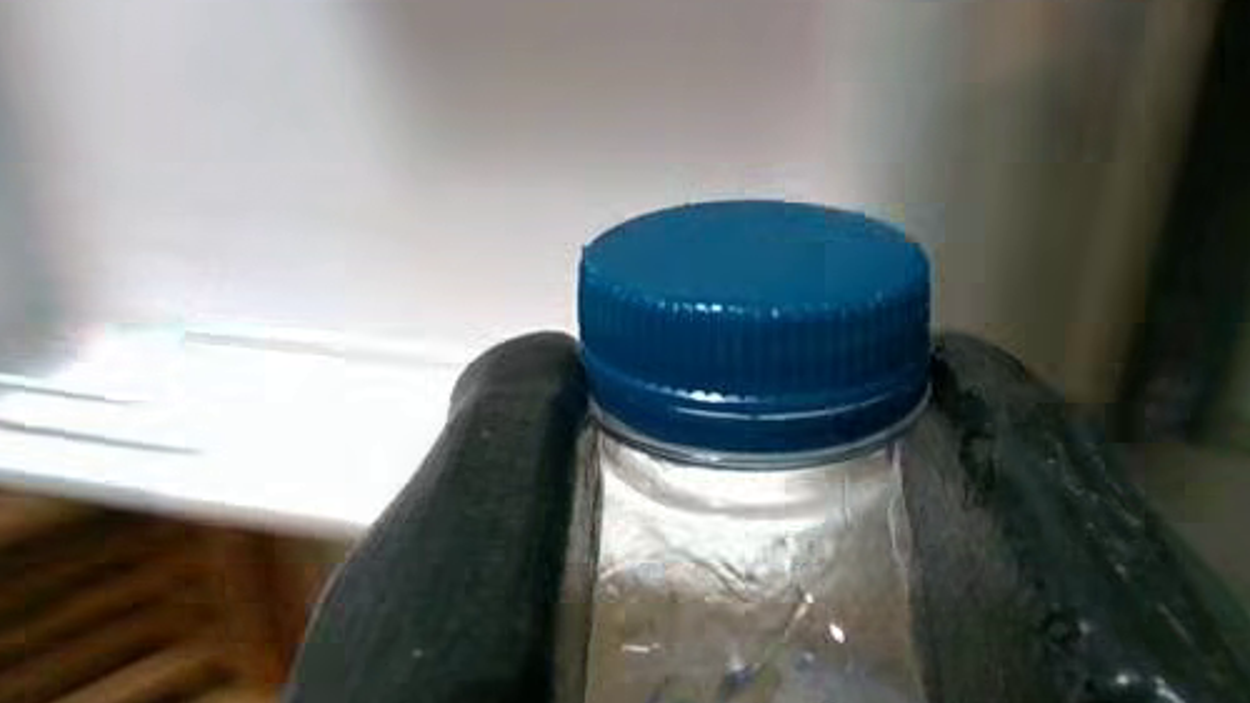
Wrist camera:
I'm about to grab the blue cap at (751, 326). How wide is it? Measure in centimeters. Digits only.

2.7

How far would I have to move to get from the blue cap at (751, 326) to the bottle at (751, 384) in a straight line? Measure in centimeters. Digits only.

0.4

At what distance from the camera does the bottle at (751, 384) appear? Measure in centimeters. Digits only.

7.4

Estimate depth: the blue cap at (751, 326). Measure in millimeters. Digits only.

73

